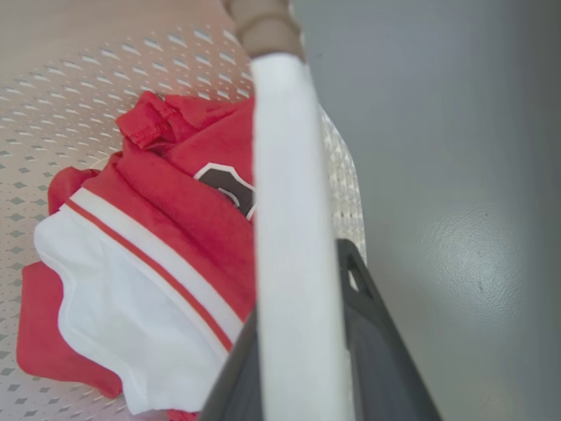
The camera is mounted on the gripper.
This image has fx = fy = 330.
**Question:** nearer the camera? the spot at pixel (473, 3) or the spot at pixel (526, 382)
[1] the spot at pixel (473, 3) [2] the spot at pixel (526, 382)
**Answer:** [2] the spot at pixel (526, 382)

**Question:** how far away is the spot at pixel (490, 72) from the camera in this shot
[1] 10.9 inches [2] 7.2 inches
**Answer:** [1] 10.9 inches

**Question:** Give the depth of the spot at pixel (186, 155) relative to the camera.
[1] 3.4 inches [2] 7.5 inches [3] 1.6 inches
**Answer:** [2] 7.5 inches

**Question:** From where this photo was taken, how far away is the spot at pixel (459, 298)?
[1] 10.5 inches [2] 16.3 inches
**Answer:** [1] 10.5 inches

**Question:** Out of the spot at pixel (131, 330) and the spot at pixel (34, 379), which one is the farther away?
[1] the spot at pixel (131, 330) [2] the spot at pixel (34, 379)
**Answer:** [2] the spot at pixel (34, 379)

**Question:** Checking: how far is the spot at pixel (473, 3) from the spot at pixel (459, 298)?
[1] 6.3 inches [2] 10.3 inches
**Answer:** [2] 10.3 inches

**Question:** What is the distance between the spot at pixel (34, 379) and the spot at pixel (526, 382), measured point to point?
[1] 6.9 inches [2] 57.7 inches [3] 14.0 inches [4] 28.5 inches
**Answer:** [3] 14.0 inches

